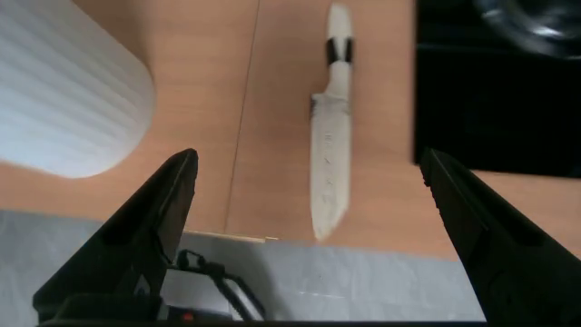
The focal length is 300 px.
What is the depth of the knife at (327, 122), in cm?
33.8
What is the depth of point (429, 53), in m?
0.36
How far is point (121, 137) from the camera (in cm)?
31.6
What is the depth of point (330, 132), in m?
0.33
